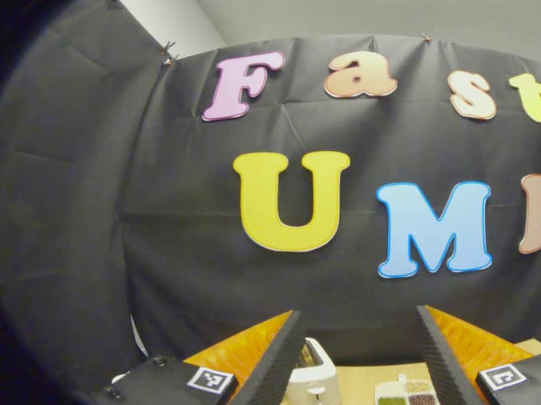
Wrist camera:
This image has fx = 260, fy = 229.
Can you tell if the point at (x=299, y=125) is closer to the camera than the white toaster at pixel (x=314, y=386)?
No
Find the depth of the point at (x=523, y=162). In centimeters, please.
43.5 cm
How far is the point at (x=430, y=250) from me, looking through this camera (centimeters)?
51.5 cm
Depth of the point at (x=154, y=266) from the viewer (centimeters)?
71.0 cm
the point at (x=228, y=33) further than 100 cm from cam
Yes
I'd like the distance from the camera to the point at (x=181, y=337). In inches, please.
26.9 in
